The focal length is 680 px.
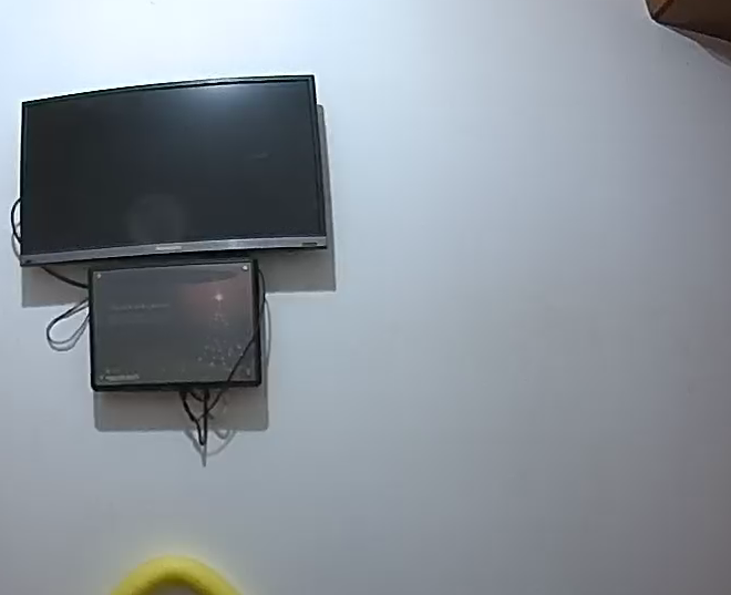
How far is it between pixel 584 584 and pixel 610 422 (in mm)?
413

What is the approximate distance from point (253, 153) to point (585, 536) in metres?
1.227

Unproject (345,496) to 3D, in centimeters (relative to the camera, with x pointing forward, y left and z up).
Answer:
(154.8, 4.2, -45.9)

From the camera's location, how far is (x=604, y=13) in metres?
1.835

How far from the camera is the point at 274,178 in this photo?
156.3 centimetres

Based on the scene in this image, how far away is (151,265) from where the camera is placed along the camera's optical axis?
58.86 inches

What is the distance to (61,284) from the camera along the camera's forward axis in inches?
60.36

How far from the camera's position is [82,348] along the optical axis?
1.518 m

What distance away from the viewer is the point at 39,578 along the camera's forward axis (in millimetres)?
1420

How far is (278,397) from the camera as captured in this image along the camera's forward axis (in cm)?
155.9

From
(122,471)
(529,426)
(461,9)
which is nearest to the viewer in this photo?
(122,471)

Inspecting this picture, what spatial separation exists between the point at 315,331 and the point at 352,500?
1.314ft

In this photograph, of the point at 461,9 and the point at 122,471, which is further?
the point at 461,9

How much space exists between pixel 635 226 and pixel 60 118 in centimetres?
146.8

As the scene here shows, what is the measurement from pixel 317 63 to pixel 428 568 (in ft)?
4.162

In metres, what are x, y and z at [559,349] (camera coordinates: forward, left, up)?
(1.665, -0.487, -0.107)

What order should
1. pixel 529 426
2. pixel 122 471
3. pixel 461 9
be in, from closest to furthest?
pixel 122 471 → pixel 529 426 → pixel 461 9

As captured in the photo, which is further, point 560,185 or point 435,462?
point 560,185

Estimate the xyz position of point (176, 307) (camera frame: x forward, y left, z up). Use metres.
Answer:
(1.482, 0.415, -0.017)

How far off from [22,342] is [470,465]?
3.669 ft

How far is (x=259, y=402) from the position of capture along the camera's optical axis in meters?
1.552

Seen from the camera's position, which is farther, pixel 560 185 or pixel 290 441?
pixel 560 185

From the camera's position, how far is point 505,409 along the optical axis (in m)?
1.626
